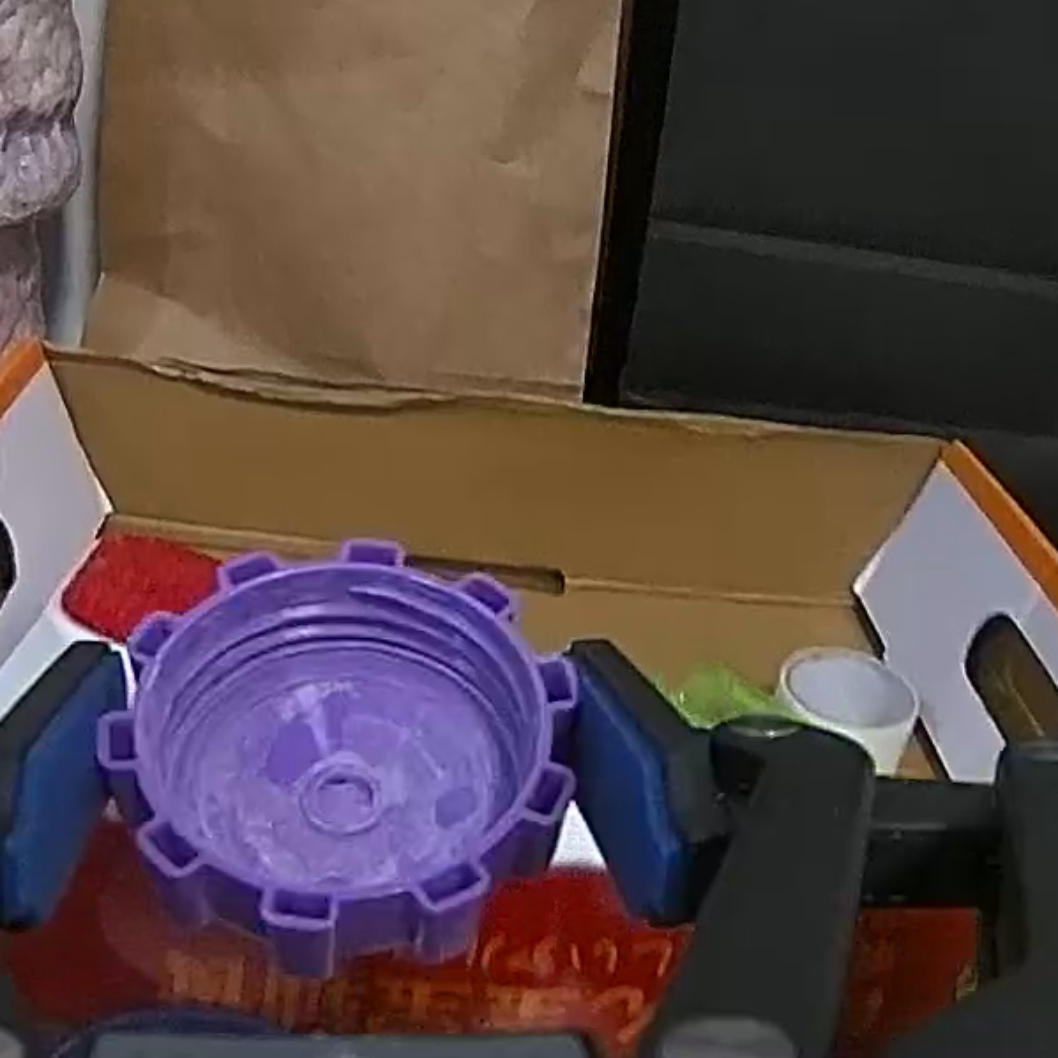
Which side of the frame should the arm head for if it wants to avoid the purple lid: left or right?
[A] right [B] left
A
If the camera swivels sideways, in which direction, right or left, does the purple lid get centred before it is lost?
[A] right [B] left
B
